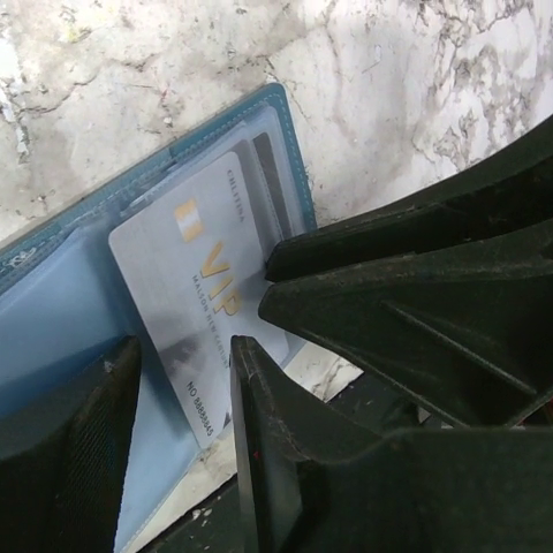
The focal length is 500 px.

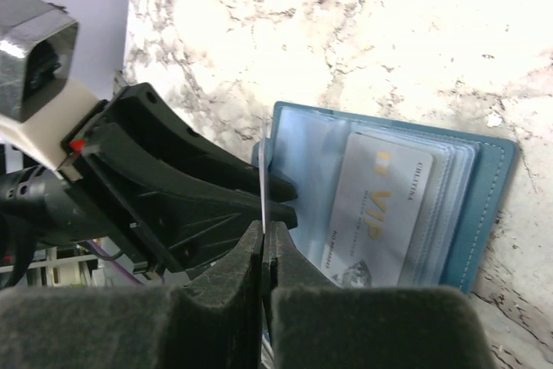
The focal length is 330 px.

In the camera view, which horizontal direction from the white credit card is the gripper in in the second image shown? left
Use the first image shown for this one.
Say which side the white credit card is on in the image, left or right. left
